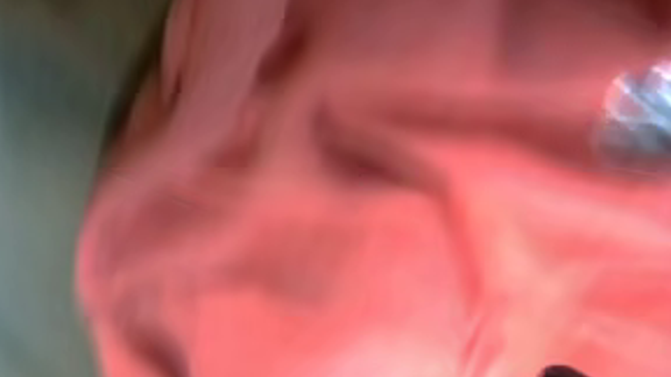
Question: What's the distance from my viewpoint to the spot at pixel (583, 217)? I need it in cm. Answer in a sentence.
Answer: The estimated depth of the spot at pixel (583, 217) from the camera is 21.1 cm.

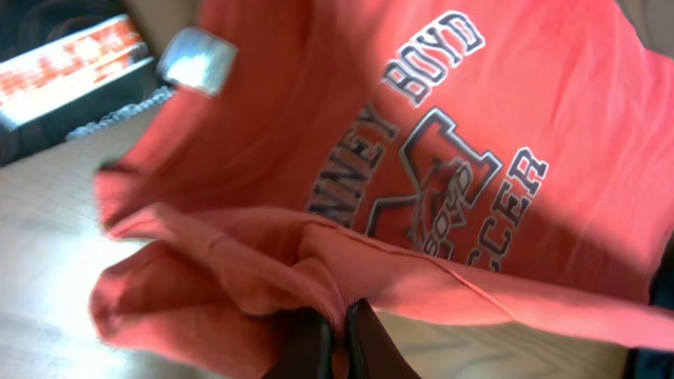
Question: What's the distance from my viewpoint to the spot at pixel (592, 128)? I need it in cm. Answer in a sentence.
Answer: The estimated depth of the spot at pixel (592, 128) from the camera is 38.3 cm.

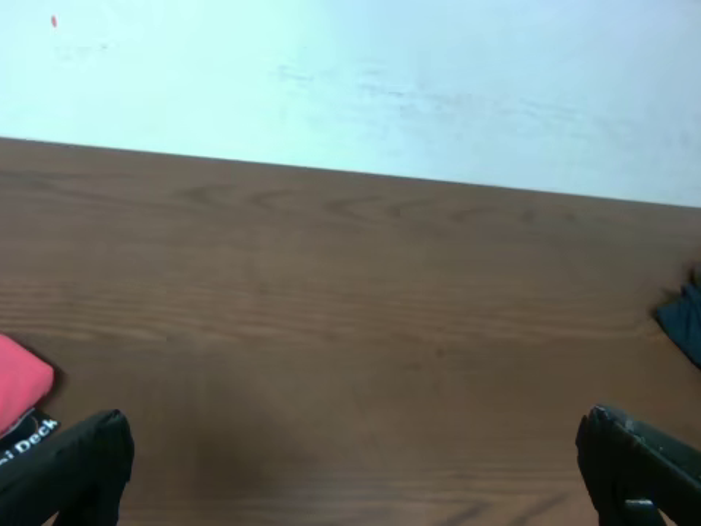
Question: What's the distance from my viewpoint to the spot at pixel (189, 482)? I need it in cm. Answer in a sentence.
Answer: The estimated depth of the spot at pixel (189, 482) from the camera is 37.7 cm.

